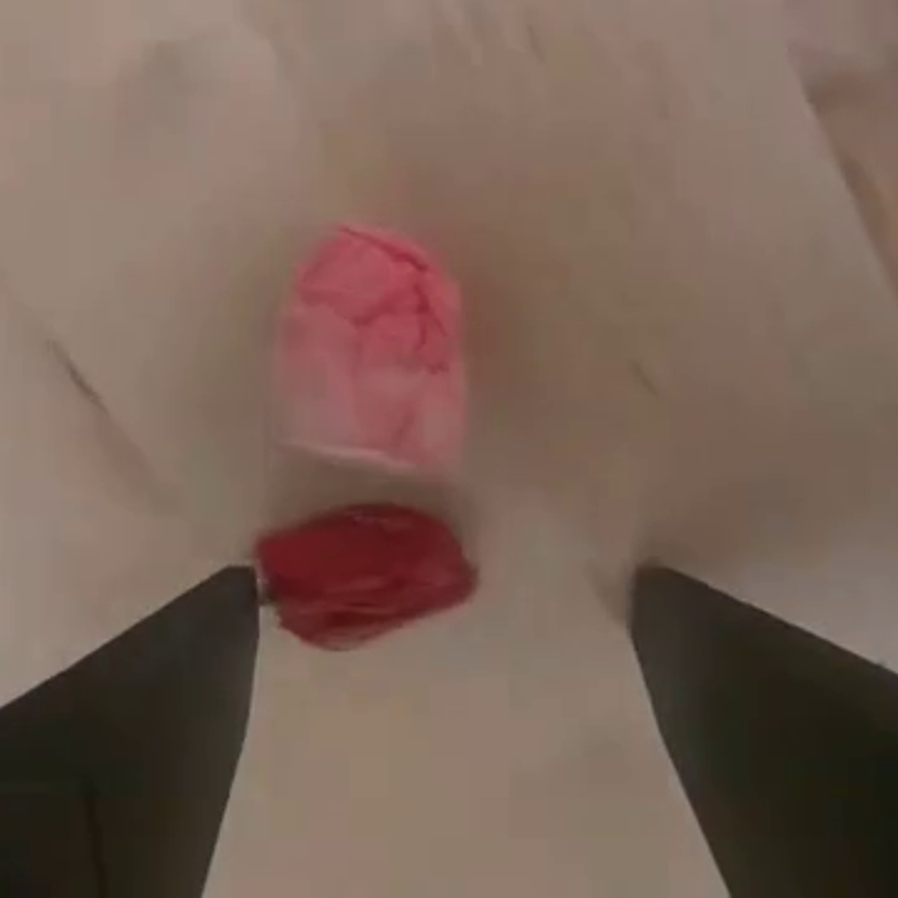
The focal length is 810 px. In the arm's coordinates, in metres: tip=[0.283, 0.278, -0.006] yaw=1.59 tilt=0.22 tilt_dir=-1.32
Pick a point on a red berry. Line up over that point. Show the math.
Red berry: pixel (367, 572)
Going straight down, the gripper lands at: (461, 589)
Offset right in the image ≈ -0.012 m
Offset up in the image ≈ 0.002 m
Image right, in the arm's axes = (cos(yaw), sin(yaw)) = (cos(1.59), sin(1.59)) = (-0.019, 1.000)
Image up, in the arm's axes = (-sin(yaw), cos(yaw)) = (-1.000, -0.019)
Move = offset right × image right + offset up × image up = -0.012 × (-0.019, 1.000) + 0.002 × (-1.000, -0.019) = (-0.002, -0.012) m
New position = tip + move = (0.283, 0.278) + (-0.002, -0.012) = (0.281, 0.266) m
Distance to move = √((-0.002)² + (-0.012)²) = 0.012 m
Lined up before the move (within 0.02 m)? 0.012 < 0.02, so yes
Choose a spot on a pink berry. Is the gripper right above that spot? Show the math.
Pink berry: pixel (370, 375)
Going straight down, the gripper lands at: (461, 589)
Offset right in the image ≈ -0.010 m
Offset up in the image ≈ 0.031 m
Image right, in the arm's axes = (cos(yaw), sin(yaw)) = (cos(1.59), sin(1.59)) = (-0.019, 1.000)
Image up, in the arm's axes = (-sin(yaw), cos(yaw)) = (-1.000, -0.019)
Move = offset right × image right + offset up × image up = -0.010 × (-0.019, 1.000) + 0.031 × (-1.000, -0.019) = (-0.031, -0.011) m
New position = tip + move = (0.283, 0.278) + (-0.031, -0.011) = (0.252, 0.267) m
Distance to move = √((-0.031)² + (-0.011)²) = 0.033 m
Lined up (within 0.02 m)? 0.033 ≥ 0.02, so no
